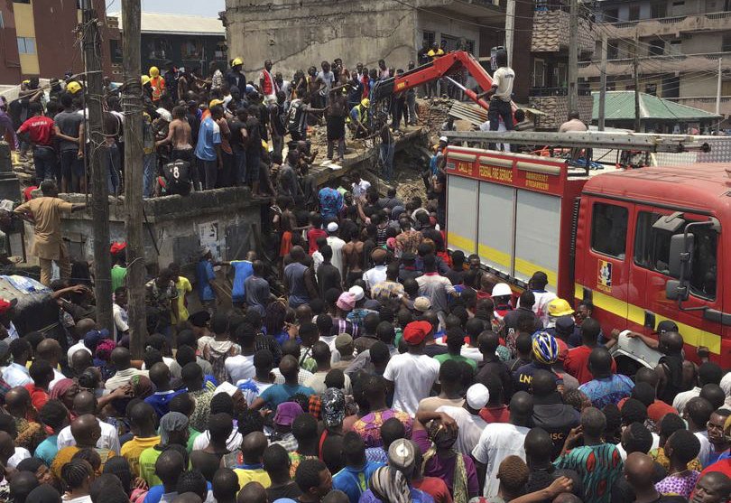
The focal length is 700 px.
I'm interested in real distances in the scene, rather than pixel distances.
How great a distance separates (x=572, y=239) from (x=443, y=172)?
184 inches

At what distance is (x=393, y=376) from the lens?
19.0 ft

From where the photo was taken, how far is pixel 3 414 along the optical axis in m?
5.04

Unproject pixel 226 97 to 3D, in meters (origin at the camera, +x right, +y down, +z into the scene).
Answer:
(-2.85, -3.15, 14.47)

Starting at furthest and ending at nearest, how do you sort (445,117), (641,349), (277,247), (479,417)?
(445,117) → (277,247) → (641,349) → (479,417)

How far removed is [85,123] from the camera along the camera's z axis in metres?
9.35

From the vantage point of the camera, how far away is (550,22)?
94.7 ft

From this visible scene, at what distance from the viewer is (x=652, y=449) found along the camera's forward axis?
4738 millimetres

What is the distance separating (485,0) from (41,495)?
84.6 feet

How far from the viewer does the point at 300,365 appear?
6.40 metres

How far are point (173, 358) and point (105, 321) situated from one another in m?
1.97

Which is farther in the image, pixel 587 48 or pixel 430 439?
pixel 587 48

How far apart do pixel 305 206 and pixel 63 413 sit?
27.5 ft

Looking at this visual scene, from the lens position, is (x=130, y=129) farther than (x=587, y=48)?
No

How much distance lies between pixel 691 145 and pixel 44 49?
41.1m

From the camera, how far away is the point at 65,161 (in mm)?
10961

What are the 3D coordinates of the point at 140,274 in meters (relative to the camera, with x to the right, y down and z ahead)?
(-2.45, 0.25, 7.65)

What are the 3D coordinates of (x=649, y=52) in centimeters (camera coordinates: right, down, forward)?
(2104, -1472, 5219)

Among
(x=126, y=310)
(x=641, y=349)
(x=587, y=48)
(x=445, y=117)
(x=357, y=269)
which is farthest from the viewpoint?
(x=587, y=48)

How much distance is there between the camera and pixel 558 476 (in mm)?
4039

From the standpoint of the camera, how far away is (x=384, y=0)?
2433cm

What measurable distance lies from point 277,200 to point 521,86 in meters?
20.6

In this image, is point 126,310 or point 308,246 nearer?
point 126,310
